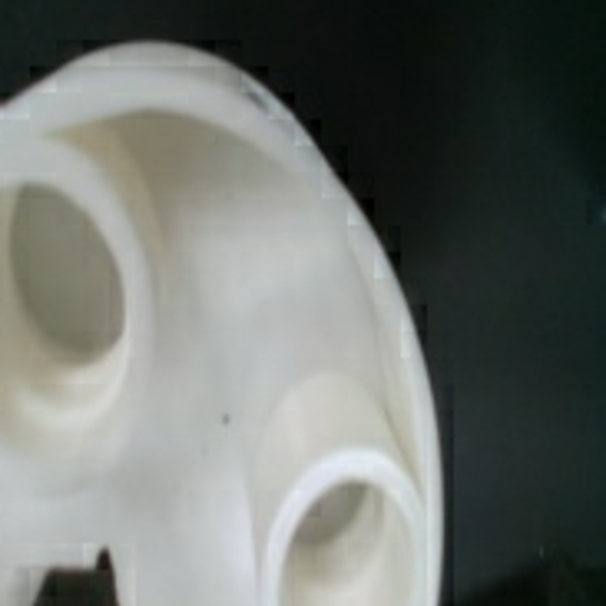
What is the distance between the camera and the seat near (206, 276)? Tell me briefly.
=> Around 10.7 cm.
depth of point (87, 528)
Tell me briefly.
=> Looks like 10.6 cm.
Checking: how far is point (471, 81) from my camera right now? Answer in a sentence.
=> It's 11.3 cm away.
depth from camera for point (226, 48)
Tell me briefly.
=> Close to 10.4 cm.
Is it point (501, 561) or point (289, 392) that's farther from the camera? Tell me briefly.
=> Point (501, 561).
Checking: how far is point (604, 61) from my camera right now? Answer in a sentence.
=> It's roughly 11.6 cm from the lens.
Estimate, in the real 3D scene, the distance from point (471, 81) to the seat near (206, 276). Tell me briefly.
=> 6.1 cm or so.
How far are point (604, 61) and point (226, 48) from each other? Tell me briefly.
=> roughly 8.2 cm
